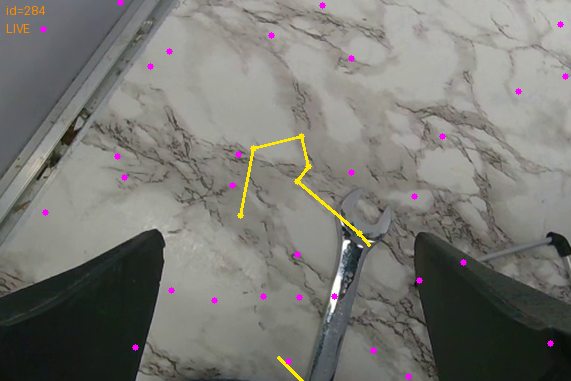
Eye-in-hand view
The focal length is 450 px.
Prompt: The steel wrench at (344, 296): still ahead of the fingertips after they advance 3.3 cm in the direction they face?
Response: Yes

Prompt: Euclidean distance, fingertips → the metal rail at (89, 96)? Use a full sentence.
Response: The gap between the jaw tips and the metal rail at (89, 96) is about 27 cm.

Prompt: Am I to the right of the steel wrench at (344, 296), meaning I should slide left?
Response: No

